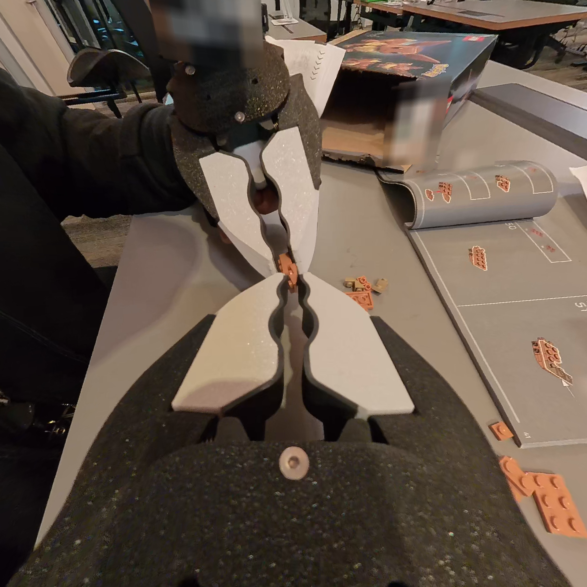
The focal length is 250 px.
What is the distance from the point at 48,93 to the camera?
231.9 centimetres

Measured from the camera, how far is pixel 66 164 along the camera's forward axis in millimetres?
262

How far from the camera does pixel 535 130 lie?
0.362 m

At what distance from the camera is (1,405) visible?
0.447 feet

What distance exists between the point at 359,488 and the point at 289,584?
0.058 ft

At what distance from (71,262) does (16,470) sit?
0.162m

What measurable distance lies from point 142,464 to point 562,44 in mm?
5506

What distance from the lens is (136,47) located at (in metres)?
2.006

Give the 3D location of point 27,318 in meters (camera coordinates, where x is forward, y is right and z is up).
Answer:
(0.166, -0.180, -0.017)

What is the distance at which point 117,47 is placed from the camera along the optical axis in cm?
196.3

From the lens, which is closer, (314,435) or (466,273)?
(314,435)

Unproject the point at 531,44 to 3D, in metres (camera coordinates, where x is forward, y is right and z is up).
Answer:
(1.818, 1.757, 1.838)

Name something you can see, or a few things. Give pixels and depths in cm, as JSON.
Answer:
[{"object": "open cardboard box", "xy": [413, 63], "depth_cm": 34.0}]

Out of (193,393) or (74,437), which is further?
(74,437)

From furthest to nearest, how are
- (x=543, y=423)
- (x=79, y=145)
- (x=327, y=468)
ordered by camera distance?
(x=79, y=145)
(x=543, y=423)
(x=327, y=468)

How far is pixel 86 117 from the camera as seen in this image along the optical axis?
0.260m

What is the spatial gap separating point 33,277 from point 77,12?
174.6 centimetres

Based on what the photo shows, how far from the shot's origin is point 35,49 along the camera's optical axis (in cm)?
226.9
